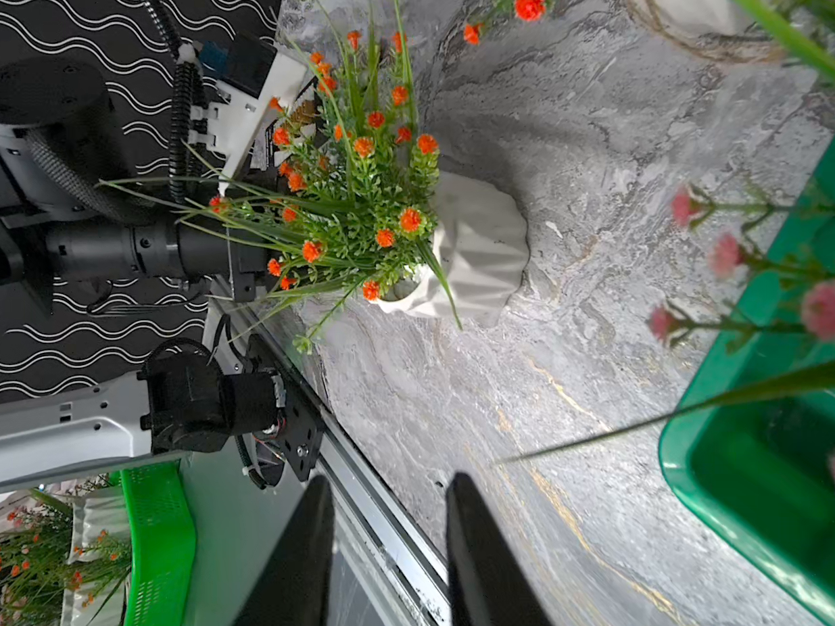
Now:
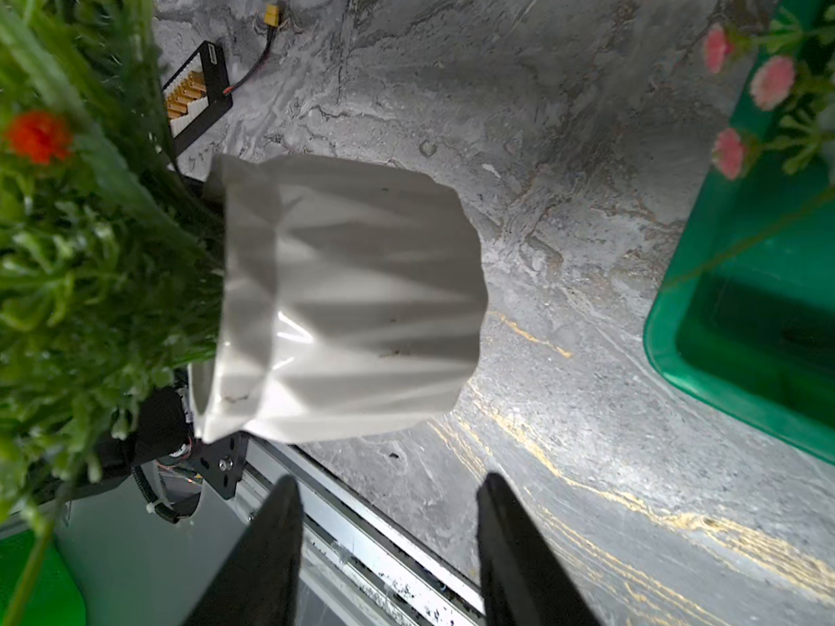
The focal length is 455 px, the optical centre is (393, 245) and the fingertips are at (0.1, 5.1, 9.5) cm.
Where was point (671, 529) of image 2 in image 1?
out of view
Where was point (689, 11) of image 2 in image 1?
[782, 87]
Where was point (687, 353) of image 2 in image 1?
[703, 475]
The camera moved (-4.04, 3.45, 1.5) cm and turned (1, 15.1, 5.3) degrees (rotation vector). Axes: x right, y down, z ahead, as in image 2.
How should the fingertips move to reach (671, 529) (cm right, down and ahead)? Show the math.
In image 1: out of view, so can't triangulate
Depth by eye ≈ 22.7 cm
Right of the camera ≈ 14.0 cm
Down from the camera ≈ 13.3 cm
Offset = (right, down, depth) - fingertips = (14.0, 13.3, 22.7) - (0.1, 5.1, 9.5) = (13.9, 8.2, 13.2) cm
Would closing now pinch that exact spot? no
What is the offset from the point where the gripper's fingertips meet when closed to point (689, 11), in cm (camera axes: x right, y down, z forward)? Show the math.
In image 1: (782, 87)
Lens distortion: small
With the camera's turn undone = (782, 87) rotated by (-1, -15.1, -5.3) degrees = (596, 95)
Shift in x = 596 - 689 = -93 px
Pixels from centre = 596 - 393 = 203 px
Depth = (focal length * move right - pixels from centre * move ahead) / shift = (455 * (-4.04) - 203 * 1.5) / (-93) = (-1838.2 - 304.5) / (-93) = -2142.7 / (-93) = 23.0 cm
Right of the camera ≈ 15.1 cm
Down from the camera ≈ -11.0 cm
Offset = (right, down, depth) - fingertips = (15.1, -11.0, 23.0) - (0.1, 5.1, 9.5) = (15.0, -16.1, 13.5) cm
Would closing now pinch that exact spot? no
